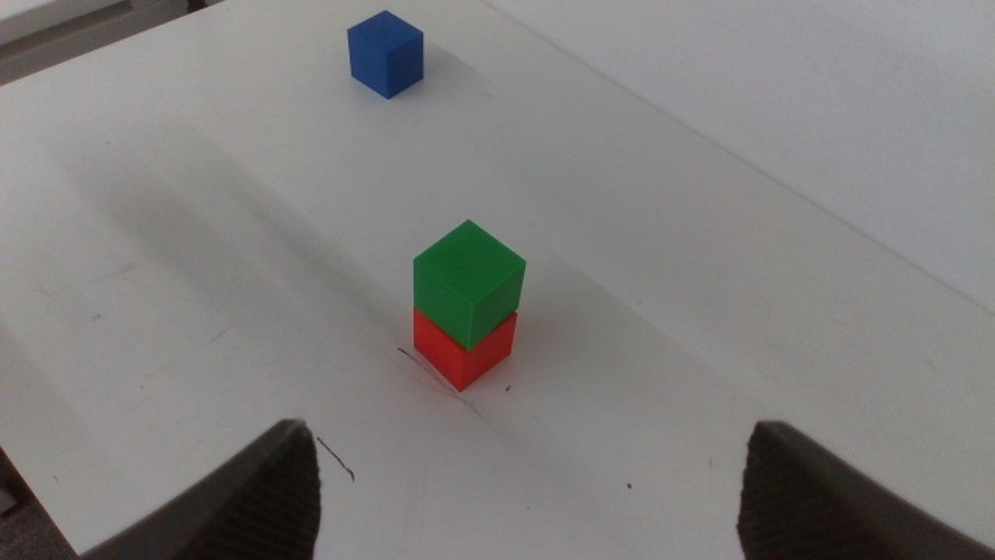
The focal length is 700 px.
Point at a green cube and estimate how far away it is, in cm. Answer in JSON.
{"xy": [468, 269], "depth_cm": 42.5}
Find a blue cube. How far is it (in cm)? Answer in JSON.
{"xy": [384, 38], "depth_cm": 64.9}
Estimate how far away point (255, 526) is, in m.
0.090
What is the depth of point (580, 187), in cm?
62.6
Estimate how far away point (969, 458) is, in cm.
48.6
